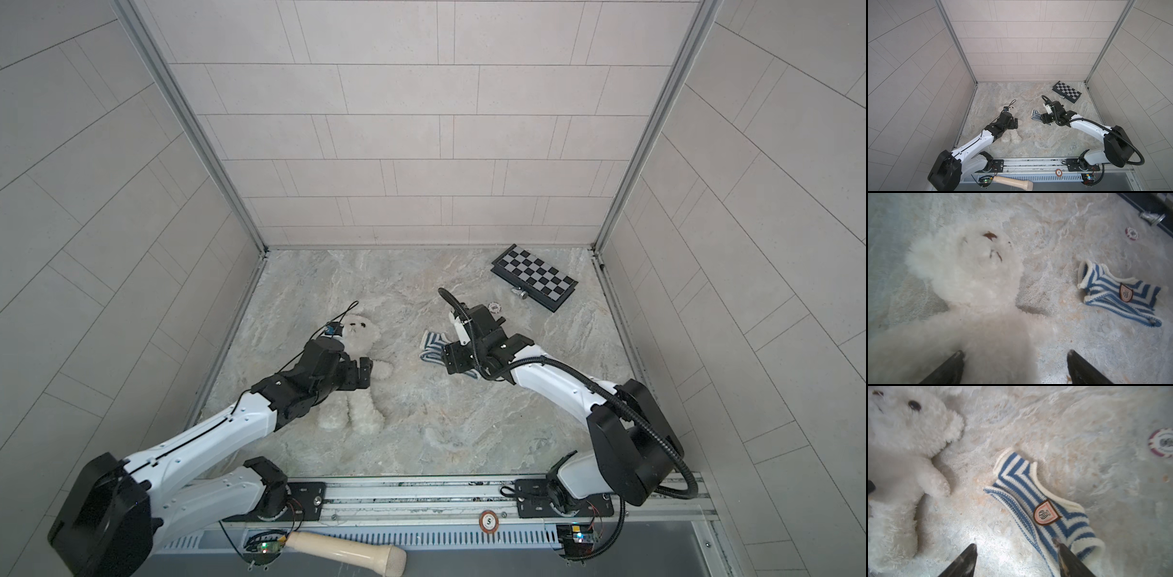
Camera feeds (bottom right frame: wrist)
is the blue-and-white striped shirt at column 1026, row 492 left of the jaws
Return a boolean. false
What's the distance from my viewpoint to the blue-and-white striped shirt at column 1026, row 492? Tell me briefly. That's 17.7 centimeters.
